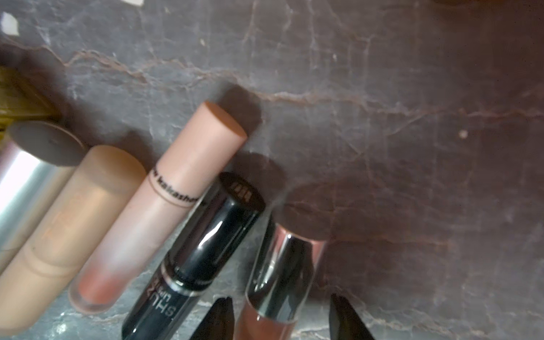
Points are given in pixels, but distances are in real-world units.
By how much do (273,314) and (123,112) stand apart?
0.296 ft

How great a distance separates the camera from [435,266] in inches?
3.90

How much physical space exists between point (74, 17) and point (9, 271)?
0.091 m

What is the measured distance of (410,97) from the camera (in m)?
0.086

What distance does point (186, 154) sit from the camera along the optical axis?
0.261 ft

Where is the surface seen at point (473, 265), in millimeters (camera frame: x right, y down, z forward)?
(84, 37, 98)

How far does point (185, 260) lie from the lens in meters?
0.087

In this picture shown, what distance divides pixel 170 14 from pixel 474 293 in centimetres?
15.8

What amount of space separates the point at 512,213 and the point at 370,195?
0.055 metres

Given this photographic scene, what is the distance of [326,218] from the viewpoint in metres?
0.098

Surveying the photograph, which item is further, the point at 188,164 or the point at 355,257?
the point at 355,257

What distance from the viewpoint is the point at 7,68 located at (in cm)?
9.3

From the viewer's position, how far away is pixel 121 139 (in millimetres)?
98

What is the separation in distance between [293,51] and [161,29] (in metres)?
0.048

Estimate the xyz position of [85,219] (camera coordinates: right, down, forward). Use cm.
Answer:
(-6.7, 1.7, 8.9)

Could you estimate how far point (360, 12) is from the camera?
82mm

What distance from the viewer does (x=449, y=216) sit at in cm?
9.4

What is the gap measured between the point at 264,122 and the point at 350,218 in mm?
50

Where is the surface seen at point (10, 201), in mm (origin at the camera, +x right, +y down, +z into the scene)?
(-88, 10, 85)
